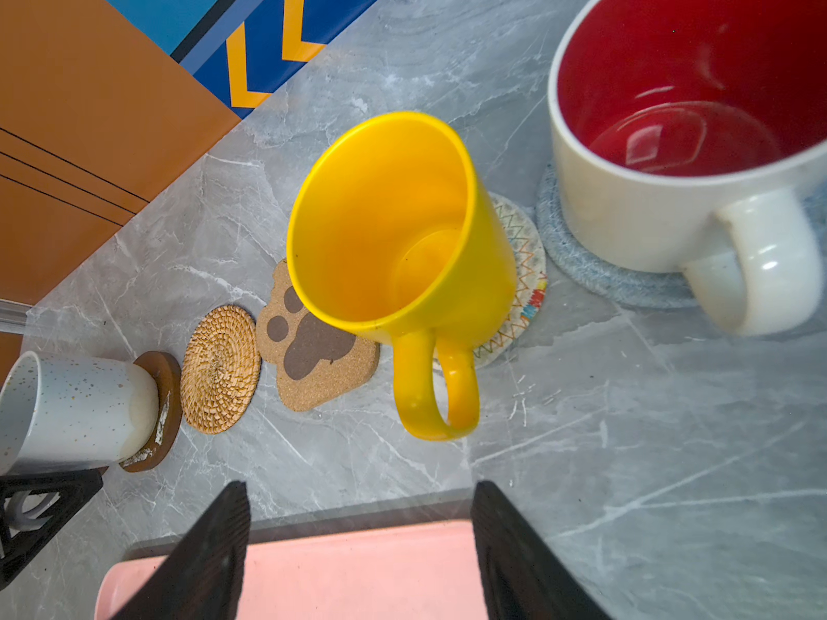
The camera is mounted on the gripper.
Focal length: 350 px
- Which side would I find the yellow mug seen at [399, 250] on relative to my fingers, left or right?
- Easy: right.
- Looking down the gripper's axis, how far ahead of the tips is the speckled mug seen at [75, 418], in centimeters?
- Around 14.2 cm to go.
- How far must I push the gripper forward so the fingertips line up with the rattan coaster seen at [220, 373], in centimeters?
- 18.8 cm forward.
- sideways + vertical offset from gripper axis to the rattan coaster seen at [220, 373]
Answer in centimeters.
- Shift 12.5 cm left and 10.6 cm down.
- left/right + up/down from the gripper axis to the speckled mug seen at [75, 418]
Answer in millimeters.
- To line the gripper up with the speckled mug seen at [75, 418] in its own frame, it should move 221 mm left and 110 mm down.
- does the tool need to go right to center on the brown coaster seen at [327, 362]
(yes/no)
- No
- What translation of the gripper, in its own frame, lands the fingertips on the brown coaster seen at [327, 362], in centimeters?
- Go 2.5 cm left, 6.2 cm down and 14.1 cm forward.
